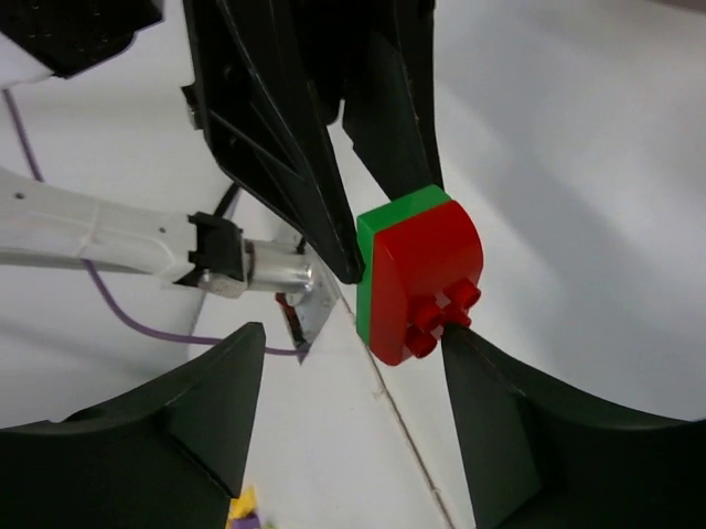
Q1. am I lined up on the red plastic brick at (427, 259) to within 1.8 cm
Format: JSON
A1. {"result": false}

